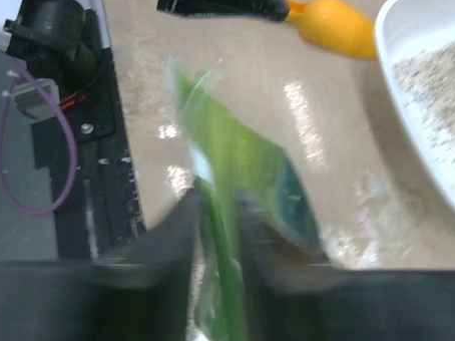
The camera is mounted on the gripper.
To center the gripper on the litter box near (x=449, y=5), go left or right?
right

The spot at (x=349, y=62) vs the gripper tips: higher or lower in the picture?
higher

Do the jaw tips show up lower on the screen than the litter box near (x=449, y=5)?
yes

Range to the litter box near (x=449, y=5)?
45.3 centimetres

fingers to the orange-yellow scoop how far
38.7 centimetres

